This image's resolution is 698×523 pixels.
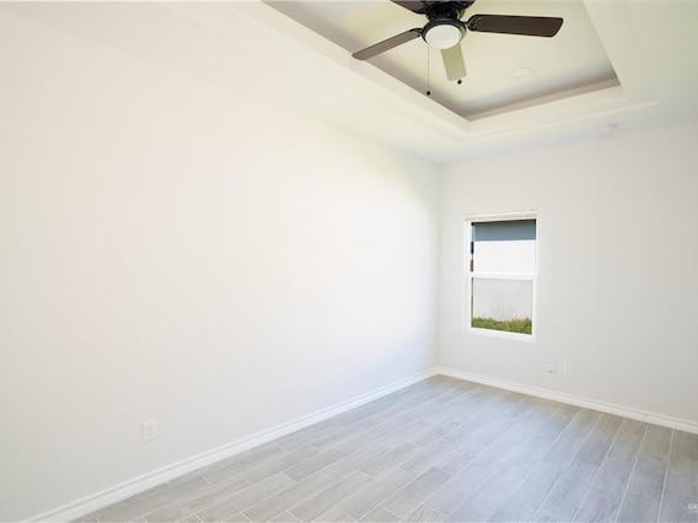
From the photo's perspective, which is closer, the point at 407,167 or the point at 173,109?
the point at 173,109

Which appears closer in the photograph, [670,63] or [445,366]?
[670,63]

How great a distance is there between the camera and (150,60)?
95.9 inches

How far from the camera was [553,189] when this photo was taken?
4.00 metres

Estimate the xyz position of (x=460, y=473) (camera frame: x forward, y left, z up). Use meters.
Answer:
(2.59, -0.75, -1.42)

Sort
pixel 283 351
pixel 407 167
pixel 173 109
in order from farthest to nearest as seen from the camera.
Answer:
pixel 407 167 → pixel 283 351 → pixel 173 109

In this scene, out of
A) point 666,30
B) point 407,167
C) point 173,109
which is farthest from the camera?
point 407,167

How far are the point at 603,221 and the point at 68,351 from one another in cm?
434

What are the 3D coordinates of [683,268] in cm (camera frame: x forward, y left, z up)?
(324, -288, -6)

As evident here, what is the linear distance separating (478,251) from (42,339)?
13.7 ft

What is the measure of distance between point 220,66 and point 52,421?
2.24m

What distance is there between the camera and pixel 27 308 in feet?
6.77

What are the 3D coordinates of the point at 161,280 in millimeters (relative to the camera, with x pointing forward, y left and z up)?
(2521, 1178, -120)

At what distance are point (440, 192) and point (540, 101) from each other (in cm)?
160

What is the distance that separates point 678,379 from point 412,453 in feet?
8.02

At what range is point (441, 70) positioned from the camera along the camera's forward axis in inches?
122

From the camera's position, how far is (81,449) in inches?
87.8

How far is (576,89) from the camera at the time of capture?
331cm

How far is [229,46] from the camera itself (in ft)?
7.42

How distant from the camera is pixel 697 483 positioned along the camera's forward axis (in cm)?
244

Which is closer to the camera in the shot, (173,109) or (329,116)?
(173,109)

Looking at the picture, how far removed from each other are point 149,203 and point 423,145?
273 centimetres

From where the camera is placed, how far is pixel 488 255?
464cm
